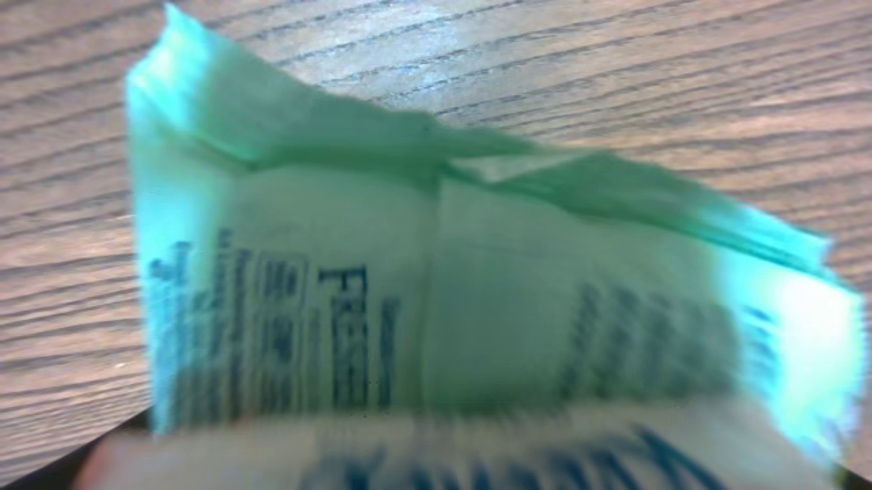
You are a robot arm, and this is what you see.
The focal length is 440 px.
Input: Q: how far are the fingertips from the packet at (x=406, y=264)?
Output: I'd put it at 6.1 cm.
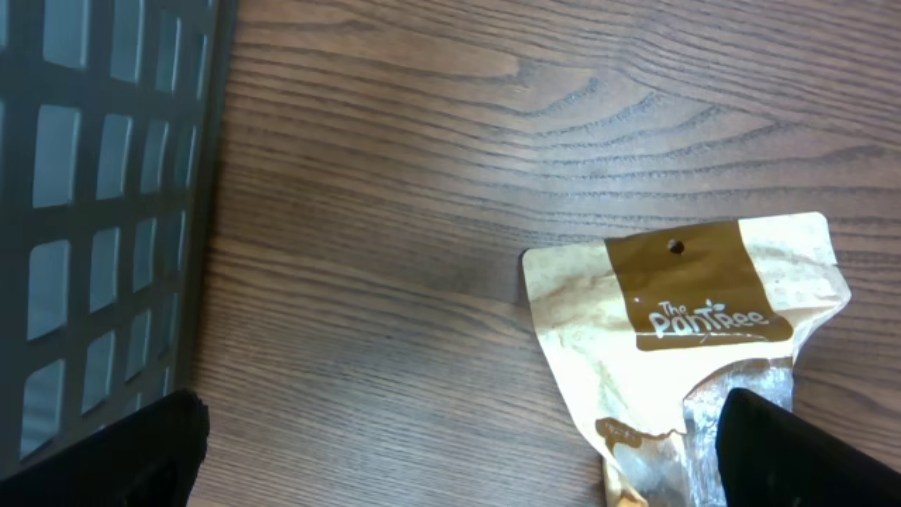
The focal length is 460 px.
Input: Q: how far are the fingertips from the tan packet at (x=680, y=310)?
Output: I'd put it at 16.0 cm.
